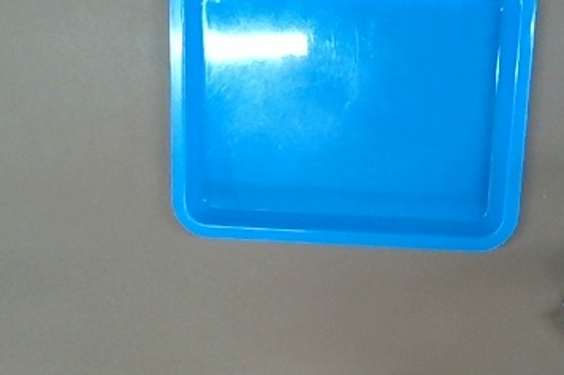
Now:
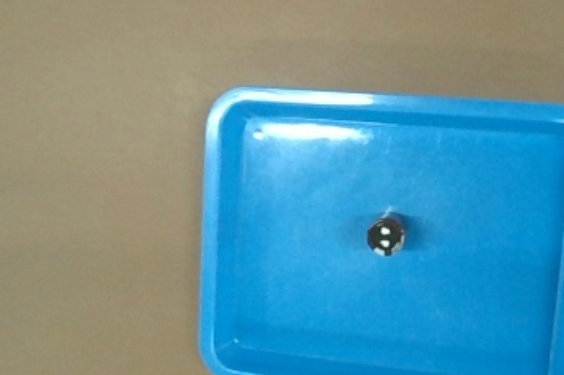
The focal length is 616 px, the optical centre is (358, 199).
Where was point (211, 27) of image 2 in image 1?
out of view
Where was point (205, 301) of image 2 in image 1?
[176, 161]
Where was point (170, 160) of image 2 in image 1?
[134, 32]
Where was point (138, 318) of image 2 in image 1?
[111, 186]
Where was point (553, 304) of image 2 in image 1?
[489, 149]
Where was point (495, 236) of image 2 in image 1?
[437, 90]
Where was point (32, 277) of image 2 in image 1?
[2, 153]
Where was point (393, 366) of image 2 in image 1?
[351, 213]
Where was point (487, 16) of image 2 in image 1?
out of view
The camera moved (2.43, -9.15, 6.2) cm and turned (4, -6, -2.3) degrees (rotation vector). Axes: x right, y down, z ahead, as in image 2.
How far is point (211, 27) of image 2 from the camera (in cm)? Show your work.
Same point in image 1: out of view, so can't triangulate
Depth ≈ 54.5 cm
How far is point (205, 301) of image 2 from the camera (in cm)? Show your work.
Same point in image 1: (176, 161)
Lens distortion: small
Without the rotation = (176, 161) rotated by (-4, 6, 2.3) degrees = (245, 199)
Shift in y = 199 - 301 = -102 px
Pixels from centre = 199 - 199 = 0 px
Depth = (focal length · move down - pixels from centre · move ahead) / shift = (616 · (-9.15) - 0 · 6.2) / (-102) = (-5636.4 - 0) / (-102) = -5636.4 / (-102) = 55.3 cm
